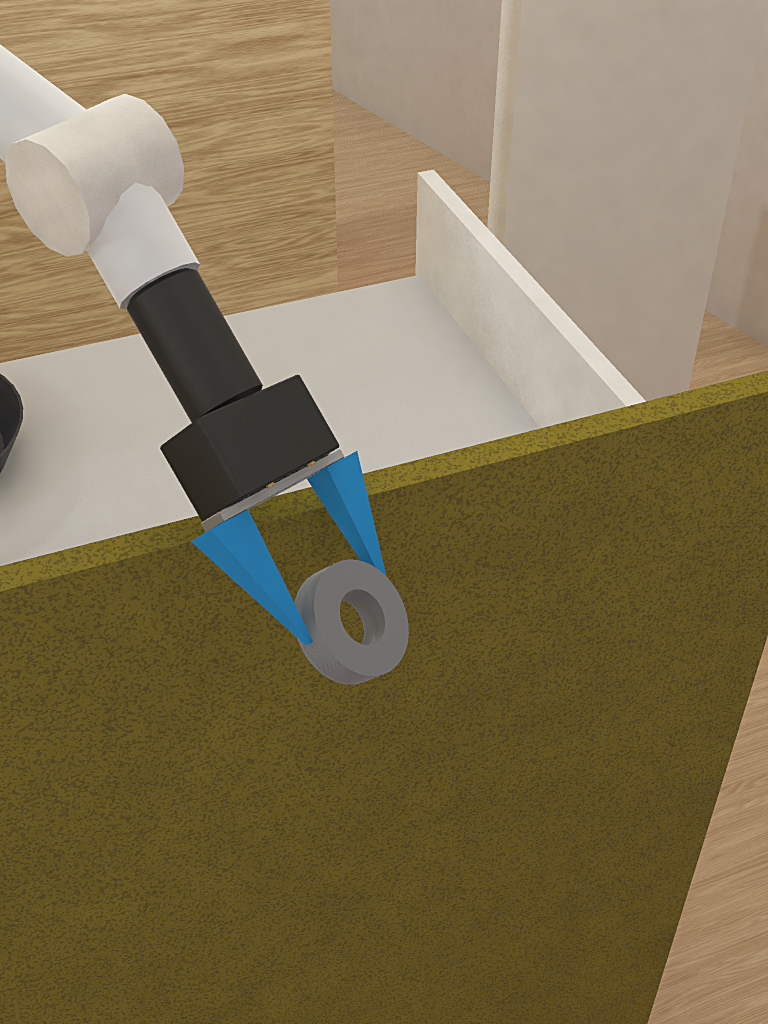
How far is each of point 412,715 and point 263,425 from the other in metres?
0.311

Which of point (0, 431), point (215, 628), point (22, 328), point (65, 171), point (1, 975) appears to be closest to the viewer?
point (65, 171)

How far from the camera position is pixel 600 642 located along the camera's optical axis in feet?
3.033

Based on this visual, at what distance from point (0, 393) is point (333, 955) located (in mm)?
646

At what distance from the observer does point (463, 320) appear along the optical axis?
140.4cm

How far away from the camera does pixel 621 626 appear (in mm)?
921

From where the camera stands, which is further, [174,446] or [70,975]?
[70,975]

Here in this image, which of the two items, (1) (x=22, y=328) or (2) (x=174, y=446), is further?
(1) (x=22, y=328)

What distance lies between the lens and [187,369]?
0.662 meters

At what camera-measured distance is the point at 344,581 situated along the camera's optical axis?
0.681 meters

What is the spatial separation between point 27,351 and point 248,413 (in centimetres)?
121.1

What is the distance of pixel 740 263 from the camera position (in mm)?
2767

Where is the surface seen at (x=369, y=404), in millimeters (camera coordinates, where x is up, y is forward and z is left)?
(114, 1308, 15)

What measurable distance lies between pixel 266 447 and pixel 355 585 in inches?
3.62

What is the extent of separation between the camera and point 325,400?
4.307ft

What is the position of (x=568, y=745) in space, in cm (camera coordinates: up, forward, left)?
(-18.9, 100.0, -14.9)

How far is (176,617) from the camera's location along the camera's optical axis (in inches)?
29.14

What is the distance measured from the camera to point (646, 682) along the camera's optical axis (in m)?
0.984

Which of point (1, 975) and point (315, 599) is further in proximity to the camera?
point (1, 975)

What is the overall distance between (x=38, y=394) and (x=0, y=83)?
0.690 m

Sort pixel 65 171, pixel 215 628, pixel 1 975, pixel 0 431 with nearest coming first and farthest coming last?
pixel 65 171 → pixel 215 628 → pixel 1 975 → pixel 0 431

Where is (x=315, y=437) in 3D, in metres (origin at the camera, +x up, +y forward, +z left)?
(0.041, 0.687, 0.038)

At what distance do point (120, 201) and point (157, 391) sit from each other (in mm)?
678
